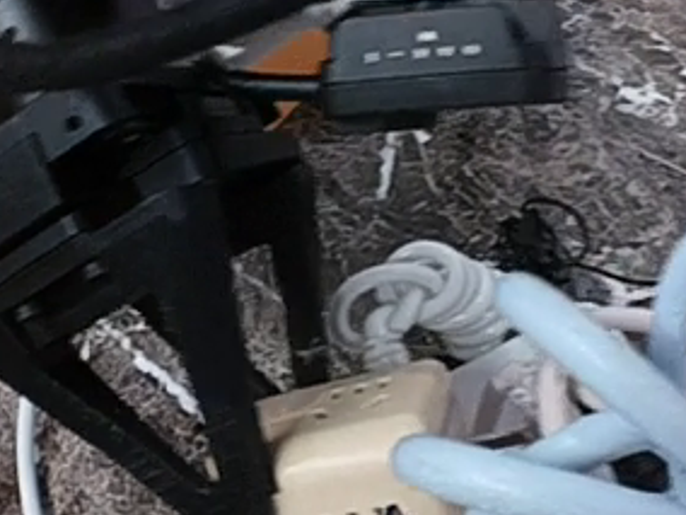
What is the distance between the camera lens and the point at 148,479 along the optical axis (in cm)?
17.8

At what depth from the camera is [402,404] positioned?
186 mm

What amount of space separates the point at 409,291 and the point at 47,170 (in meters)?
0.139

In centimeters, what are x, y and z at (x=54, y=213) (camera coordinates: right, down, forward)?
(-5.7, -0.8, 15.6)

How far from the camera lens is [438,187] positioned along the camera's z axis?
367mm

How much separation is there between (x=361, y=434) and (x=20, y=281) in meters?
0.079

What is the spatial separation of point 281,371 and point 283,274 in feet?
0.333

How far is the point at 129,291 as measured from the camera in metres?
0.160

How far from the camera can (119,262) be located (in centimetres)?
15.7

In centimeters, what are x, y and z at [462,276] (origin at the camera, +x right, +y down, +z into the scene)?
(3.9, 0.6, 26.8)

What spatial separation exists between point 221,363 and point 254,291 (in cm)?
18.0

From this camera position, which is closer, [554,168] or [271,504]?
[271,504]

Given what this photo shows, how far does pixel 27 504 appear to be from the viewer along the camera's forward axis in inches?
11.42

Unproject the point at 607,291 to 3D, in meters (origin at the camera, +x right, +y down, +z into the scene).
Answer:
(0.108, 0.014, 0.327)

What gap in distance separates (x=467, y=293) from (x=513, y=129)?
0.460 feet

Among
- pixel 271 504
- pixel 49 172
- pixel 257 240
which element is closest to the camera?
pixel 49 172

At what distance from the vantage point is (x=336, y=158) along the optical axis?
38.2 cm

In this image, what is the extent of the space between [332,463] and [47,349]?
0.221 feet

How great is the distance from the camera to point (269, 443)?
0.618 feet

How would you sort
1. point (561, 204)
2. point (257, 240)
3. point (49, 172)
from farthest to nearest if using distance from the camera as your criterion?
point (561, 204) → point (257, 240) → point (49, 172)

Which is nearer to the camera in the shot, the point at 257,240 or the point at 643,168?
the point at 257,240

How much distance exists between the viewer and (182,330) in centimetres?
16.3
